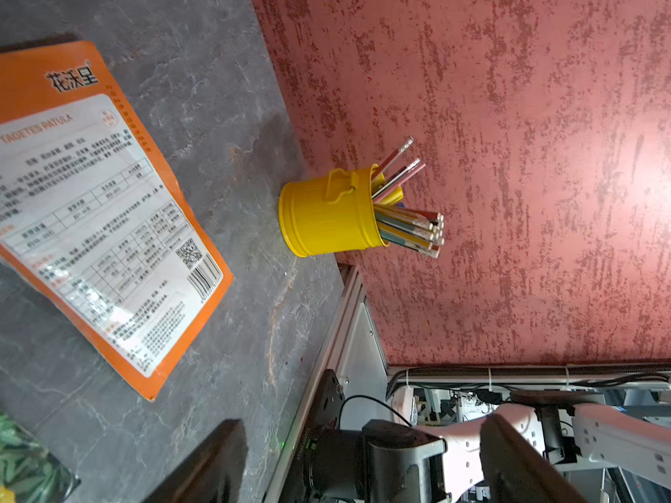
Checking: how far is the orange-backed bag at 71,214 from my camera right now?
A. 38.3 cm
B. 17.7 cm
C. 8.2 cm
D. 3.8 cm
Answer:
B
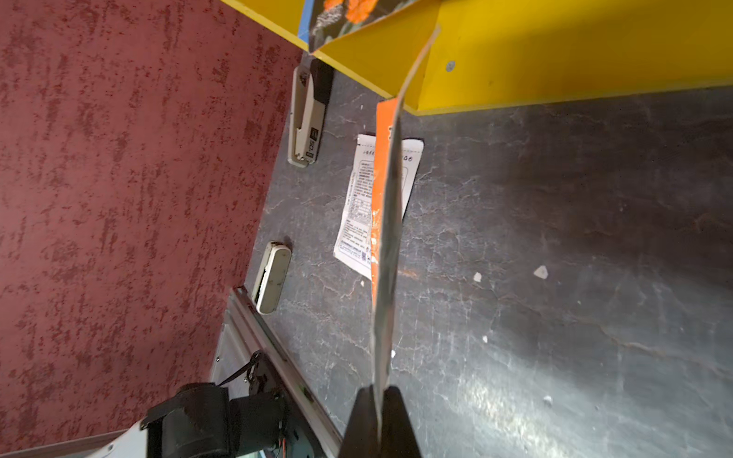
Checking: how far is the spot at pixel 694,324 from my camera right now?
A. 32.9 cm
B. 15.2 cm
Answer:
B
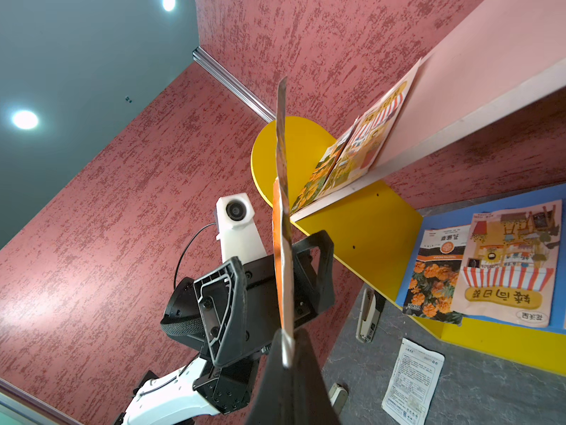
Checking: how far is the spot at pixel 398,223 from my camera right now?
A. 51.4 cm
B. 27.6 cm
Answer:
A
